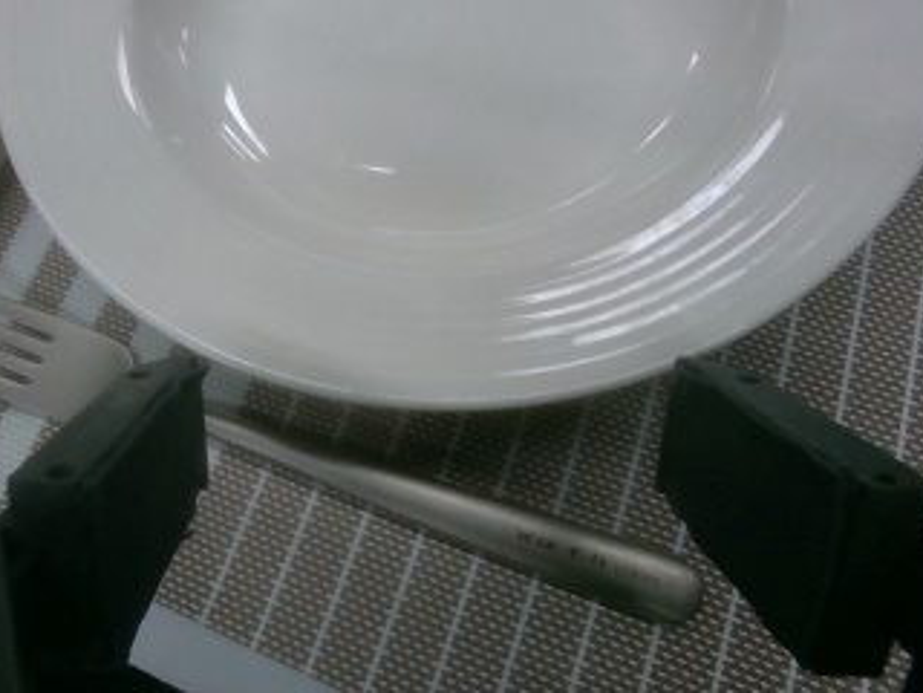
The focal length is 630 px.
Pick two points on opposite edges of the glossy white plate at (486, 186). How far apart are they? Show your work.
True size: about 15.8 cm
Opposite edges: (36, 205), (895, 205)
Apparent size = 895 - 36 = 859 px
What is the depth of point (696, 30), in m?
0.14
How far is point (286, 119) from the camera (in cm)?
15.7
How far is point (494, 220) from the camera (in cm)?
14.2
